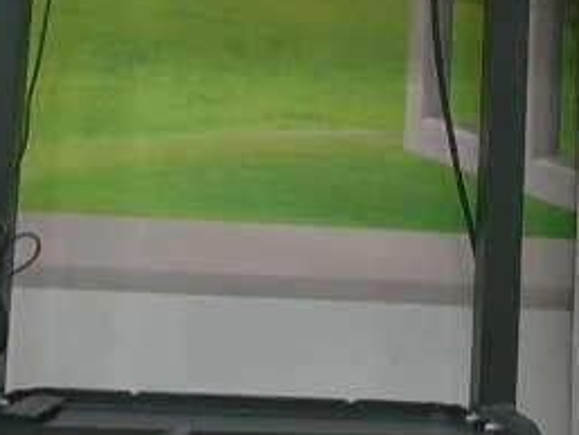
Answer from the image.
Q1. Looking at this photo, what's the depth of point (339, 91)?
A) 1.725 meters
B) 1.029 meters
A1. B

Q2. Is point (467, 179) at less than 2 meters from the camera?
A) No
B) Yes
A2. B

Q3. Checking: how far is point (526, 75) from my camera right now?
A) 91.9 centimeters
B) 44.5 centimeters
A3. A

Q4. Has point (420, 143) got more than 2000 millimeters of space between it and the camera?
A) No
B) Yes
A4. A

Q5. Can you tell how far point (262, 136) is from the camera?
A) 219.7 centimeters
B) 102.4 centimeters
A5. B

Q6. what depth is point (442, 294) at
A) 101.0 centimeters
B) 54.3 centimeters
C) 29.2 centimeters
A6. A

